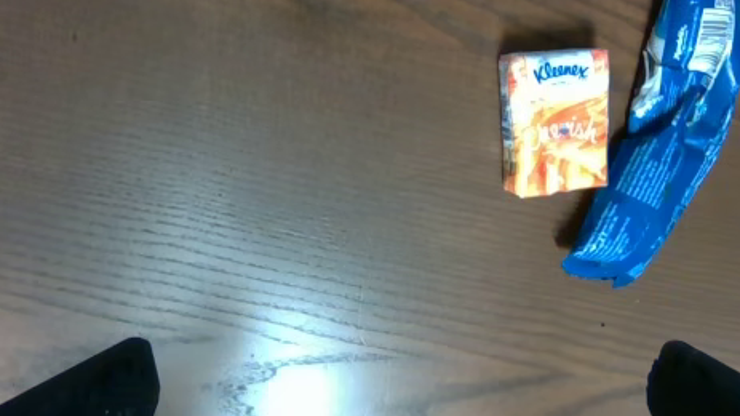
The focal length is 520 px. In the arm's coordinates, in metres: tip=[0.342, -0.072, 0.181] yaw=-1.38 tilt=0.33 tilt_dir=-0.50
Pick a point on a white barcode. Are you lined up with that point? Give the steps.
White barcode: pixel (718, 18)
Where the gripper would land: (320, 178)
Offset right in the image ≈ 0.205 m
Offset up in the image ≈ 0.086 m
Image right, in the arm's axes = (cos(yaw), sin(yaw)) = (cos(-1.38), sin(-1.38)) = (0.190, -0.982)
Image up, in the arm's axes = (-sin(yaw), cos(yaw)) = (0.982, 0.190)
Move = offset right * image right + offset up * image up = 0.205 * (0.190, -0.982) + 0.086 * (0.982, 0.190) = (0.123, -0.185) m
New position = tip + move = (0.342, -0.072) + (0.123, -0.185) = (0.465, -0.257) m
Length of the move = sqrt(0.123^2 + (-0.185)^2) = 0.222 m
Lined up (within 0.02 m)? 0.222 >= 0.02, so no
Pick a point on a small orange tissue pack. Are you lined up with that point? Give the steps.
Small orange tissue pack: pixel (553, 82)
Where the gripper would land: (320, 178)
Offset right in the image ≈ 0.115 m
Offset up in the image ≈ 0.051 m
Image right, in the arm's axes = (cos(yaw), sin(yaw)) = (cos(-1.38), sin(-1.38)) = (0.190, -0.982)
Image up, in the arm's axes = (-sin(yaw), cos(yaw)) = (0.982, 0.190)
Move = offset right * image right + offset up * image up = 0.115 * (0.190, -0.982) + 0.051 * (0.982, 0.190) = (0.072, -0.103) m
New position = tip + move = (0.342, -0.072) + (0.072, -0.103) = (0.414, -0.175) m
Length of the move = sqrt(0.072^2 + (-0.103)^2) = 0.126 m
Lined up (within 0.02 m)? 0.126 >= 0.02, so no
